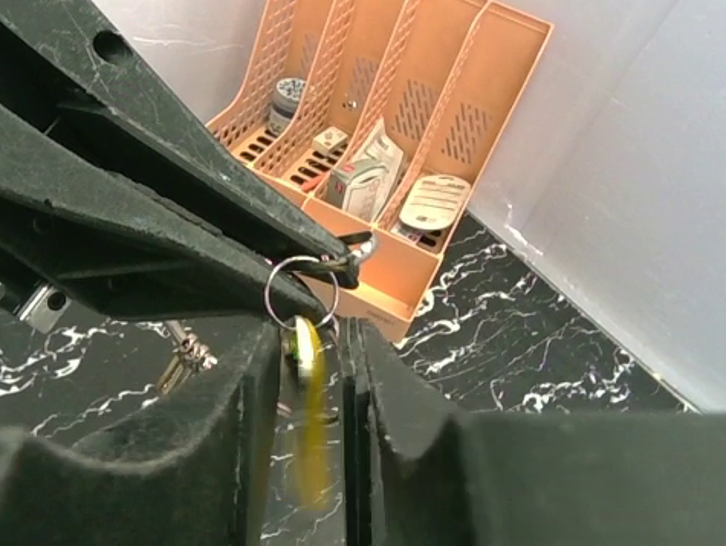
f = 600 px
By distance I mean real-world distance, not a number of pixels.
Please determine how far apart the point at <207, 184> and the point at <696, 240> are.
~690mm
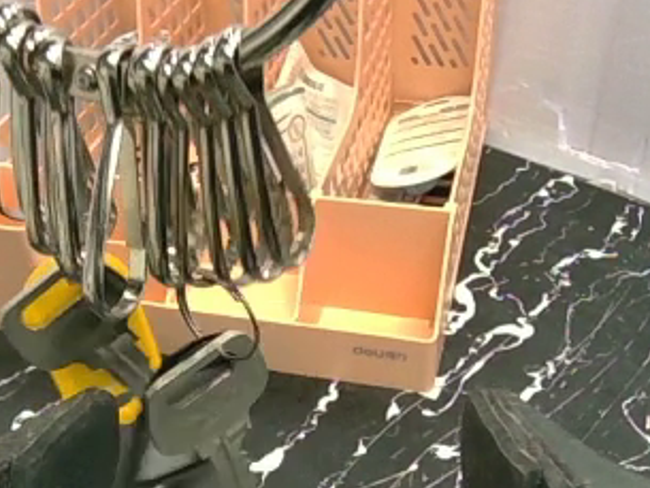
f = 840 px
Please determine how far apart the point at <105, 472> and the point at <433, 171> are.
~464mm
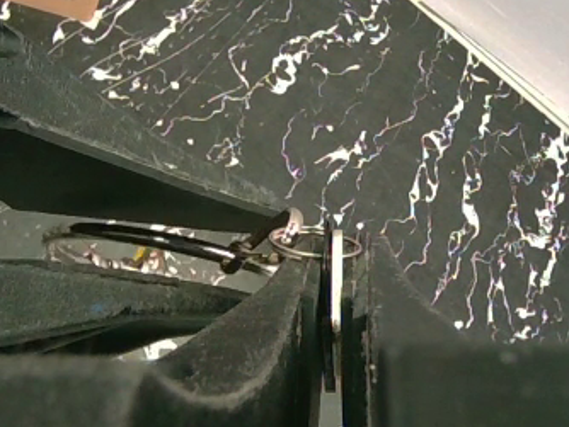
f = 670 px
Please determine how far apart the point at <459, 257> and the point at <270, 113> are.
~212mm
